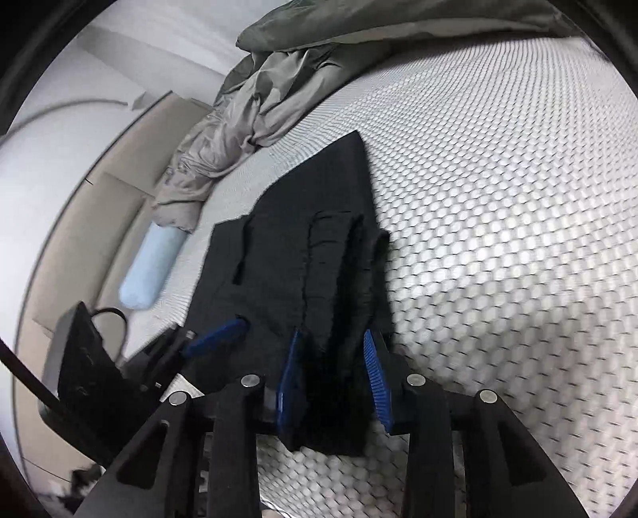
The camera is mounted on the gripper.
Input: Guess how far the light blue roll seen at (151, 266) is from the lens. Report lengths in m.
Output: about 0.737 m
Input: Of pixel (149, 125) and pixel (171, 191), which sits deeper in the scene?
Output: pixel (149, 125)
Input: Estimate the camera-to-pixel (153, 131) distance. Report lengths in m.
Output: about 1.208 m
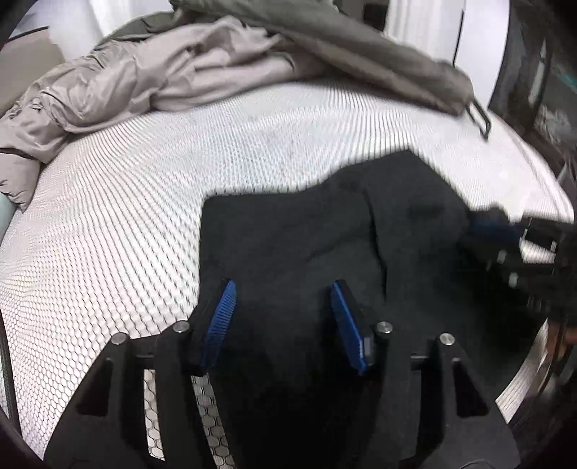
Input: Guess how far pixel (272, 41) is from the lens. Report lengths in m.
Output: about 0.389 m
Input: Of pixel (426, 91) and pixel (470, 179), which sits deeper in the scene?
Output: pixel (426, 91)
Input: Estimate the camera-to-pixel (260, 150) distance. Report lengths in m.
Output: about 0.310 m
